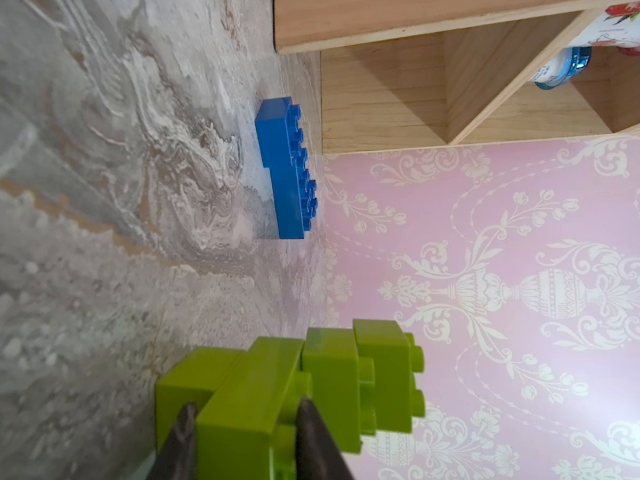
**Question:** what is distance between pixel (561, 409) and pixel (137, 0)
[A] 85.0 centimeters
[B] 51.0 centimeters
**Answer:** [A] 85.0 centimeters

**Question:** what is distance between pixel (454, 56) and pixel (22, 307)
[A] 61.9 centimeters
[B] 34.6 centimeters
**Answer:** [A] 61.9 centimeters

**Question:** what is distance between pixel (496, 372) and pixel (276, 246)
[A] 61.7 centimeters
[B] 38.1 centimeters
**Answer:** [A] 61.7 centimeters

**Question:** Please tell me the depth of pixel (454, 56) as seen from the camera.
[A] 15.3 centimeters
[B] 56.0 centimeters
[C] 107.0 centimeters
[D] 29.3 centimeters
**Answer:** [B] 56.0 centimeters

**Question:** What is the distance between the camera and pixel (484, 22)?
[A] 26.1 centimeters
[B] 14.2 centimeters
**Answer:** [A] 26.1 centimeters

**Question:** Can you tell how far pixel (137, 0) is from the camera?
[A] 19.3 centimeters
[B] 9.0 centimeters
**Answer:** [B] 9.0 centimeters

**Question:** Looking at this photo, what's the depth of pixel (561, 409)?
[A] 73.1 centimeters
[B] 124.8 centimeters
**Answer:** [A] 73.1 centimeters

